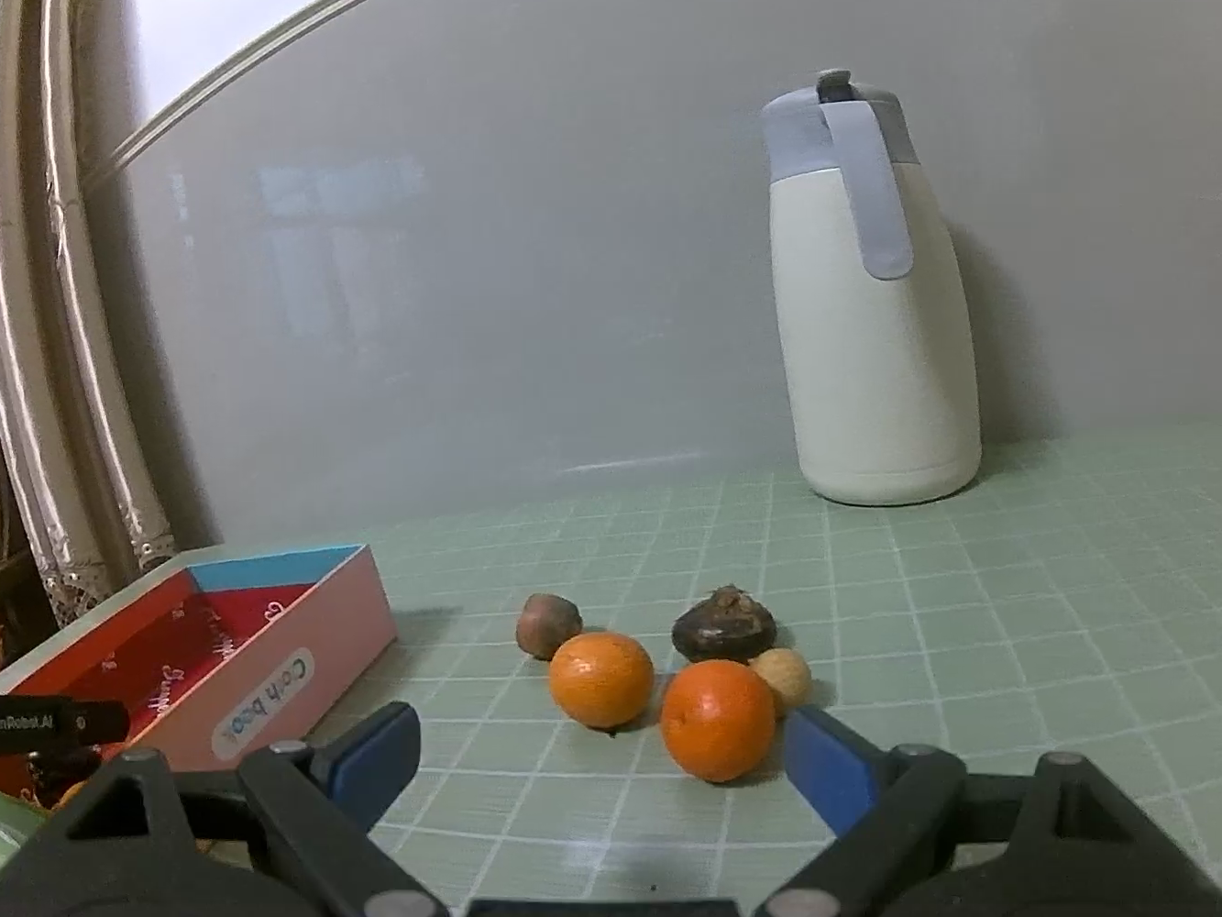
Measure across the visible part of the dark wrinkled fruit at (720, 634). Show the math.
True size ~ 3.9 cm
Opposite edges: (687, 658), (763, 605)
Apparent size = sqrt((763 - 687)**2 + (658 - 605)**2) = 93 px
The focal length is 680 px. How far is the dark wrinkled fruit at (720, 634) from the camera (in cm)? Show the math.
Depth = focal length * true size / apparent size = 680 * 3.9 / 93 = 28.5 cm
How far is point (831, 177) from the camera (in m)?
0.331
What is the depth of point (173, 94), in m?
0.570
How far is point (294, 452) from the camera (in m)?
0.682
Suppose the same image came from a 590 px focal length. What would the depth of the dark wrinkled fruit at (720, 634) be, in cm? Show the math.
Depth = focal length * true size / apparent size = 590 * 3.9 / 93 = 24.7 cm
